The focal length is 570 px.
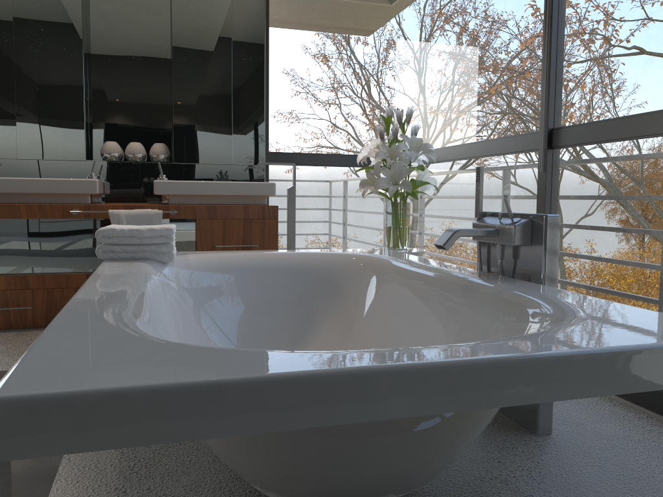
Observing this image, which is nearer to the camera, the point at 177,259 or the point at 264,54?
the point at 177,259

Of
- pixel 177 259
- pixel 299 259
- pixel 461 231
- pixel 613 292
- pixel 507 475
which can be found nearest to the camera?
pixel 507 475

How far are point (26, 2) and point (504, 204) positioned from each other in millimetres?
4844

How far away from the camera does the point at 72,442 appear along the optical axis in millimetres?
752

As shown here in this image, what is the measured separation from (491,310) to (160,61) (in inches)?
127

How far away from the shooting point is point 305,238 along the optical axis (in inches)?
259

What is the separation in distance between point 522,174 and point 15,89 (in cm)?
354

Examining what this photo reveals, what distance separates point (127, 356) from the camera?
0.91 metres

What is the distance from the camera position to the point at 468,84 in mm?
22856

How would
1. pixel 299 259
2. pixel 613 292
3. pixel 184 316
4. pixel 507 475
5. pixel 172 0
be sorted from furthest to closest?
pixel 613 292
pixel 172 0
pixel 299 259
pixel 184 316
pixel 507 475

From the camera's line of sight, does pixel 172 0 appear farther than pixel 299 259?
Yes

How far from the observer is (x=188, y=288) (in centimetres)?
239

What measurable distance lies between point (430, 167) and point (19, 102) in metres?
3.72

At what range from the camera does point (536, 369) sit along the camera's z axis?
3.12 feet

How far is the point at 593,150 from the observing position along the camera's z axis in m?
3.73

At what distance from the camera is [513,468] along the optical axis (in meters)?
1.63

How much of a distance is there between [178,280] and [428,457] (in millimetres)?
1455

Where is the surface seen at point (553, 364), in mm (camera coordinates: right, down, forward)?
(370, 203, 959)

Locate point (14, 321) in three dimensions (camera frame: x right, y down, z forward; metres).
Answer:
(-1.79, 0.45, 3.25)

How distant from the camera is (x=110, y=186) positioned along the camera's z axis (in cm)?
377

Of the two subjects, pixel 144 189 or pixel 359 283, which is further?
pixel 144 189

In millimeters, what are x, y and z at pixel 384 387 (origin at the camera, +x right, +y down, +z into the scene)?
(81, 221, 874)

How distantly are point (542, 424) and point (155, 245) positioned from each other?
5.18 feet
